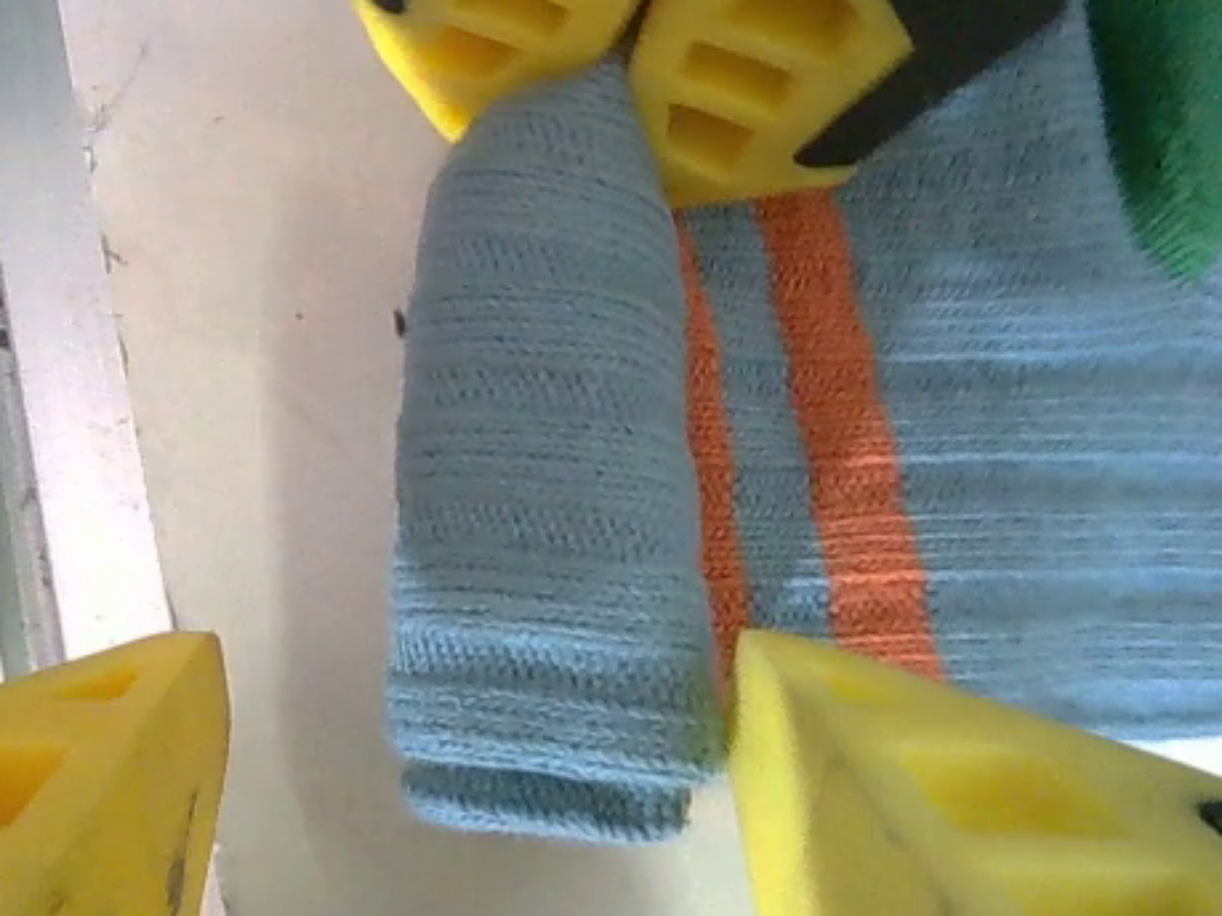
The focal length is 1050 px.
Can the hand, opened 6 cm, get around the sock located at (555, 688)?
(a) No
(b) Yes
(b)
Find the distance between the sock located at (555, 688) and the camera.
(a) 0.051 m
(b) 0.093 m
(b)
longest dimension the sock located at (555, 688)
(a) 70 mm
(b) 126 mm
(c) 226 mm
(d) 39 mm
(a)
